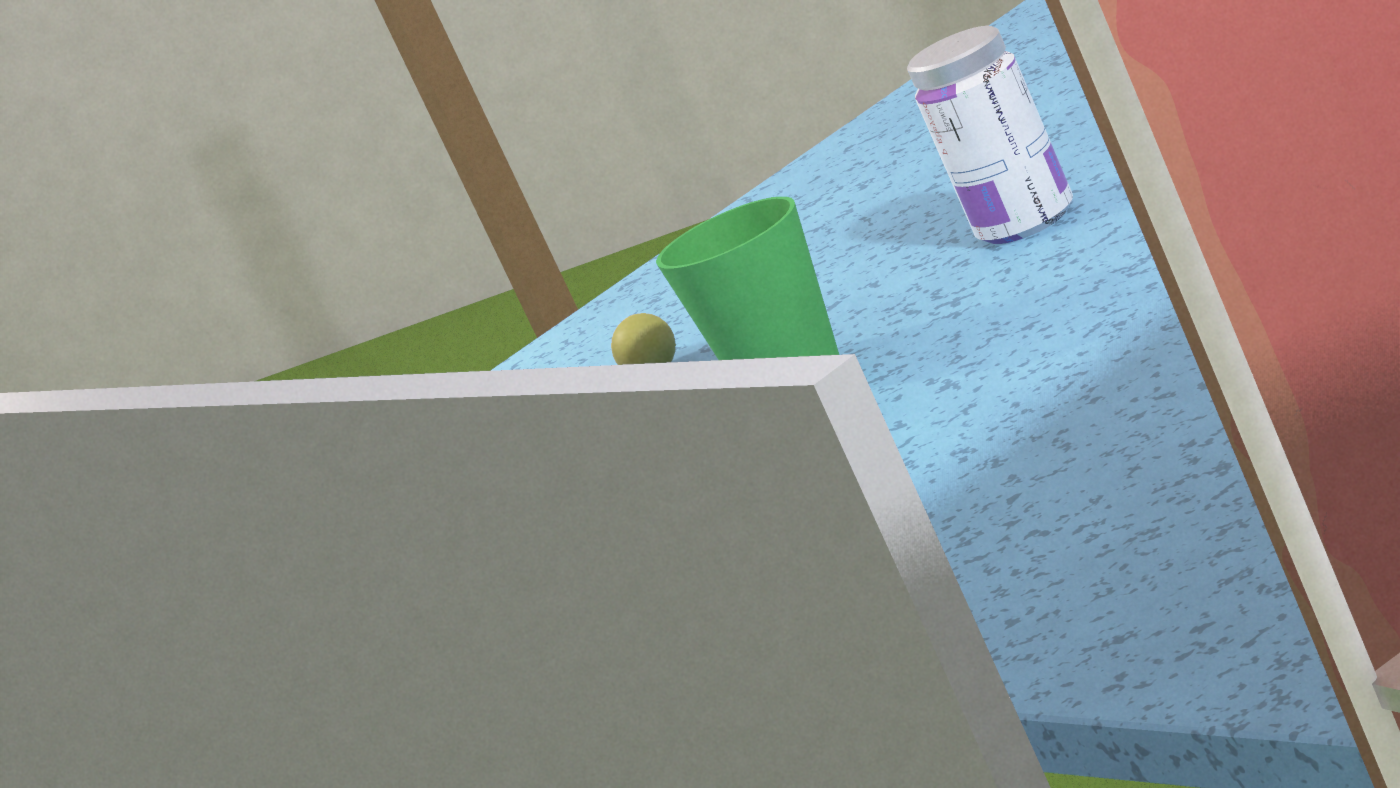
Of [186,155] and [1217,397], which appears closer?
[1217,397]

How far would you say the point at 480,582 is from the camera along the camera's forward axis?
1306mm

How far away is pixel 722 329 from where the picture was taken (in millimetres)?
1928

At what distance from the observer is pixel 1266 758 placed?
4.342ft

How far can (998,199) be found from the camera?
201.3 cm

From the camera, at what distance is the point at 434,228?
5.066m

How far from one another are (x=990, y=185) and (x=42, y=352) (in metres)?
3.502

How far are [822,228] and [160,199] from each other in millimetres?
3057

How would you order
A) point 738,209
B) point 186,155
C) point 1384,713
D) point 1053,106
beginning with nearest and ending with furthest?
point 1384,713
point 738,209
point 1053,106
point 186,155

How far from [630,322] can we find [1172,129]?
3.010ft

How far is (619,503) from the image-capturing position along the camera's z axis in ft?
3.948

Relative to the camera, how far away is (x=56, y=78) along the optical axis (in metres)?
5.103

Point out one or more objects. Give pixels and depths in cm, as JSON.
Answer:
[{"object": "cup", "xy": [751, 283], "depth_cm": 191.0}, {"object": "ball", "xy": [643, 340], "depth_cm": 206.8}]

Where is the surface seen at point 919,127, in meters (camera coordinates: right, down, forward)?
(0.152, -0.185, 2.359)

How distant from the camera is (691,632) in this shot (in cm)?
121.4

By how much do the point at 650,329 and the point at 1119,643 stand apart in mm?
671

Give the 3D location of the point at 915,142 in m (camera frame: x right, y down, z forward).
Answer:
(0.148, -0.172, 2.327)

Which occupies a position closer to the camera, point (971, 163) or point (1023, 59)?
point (971, 163)
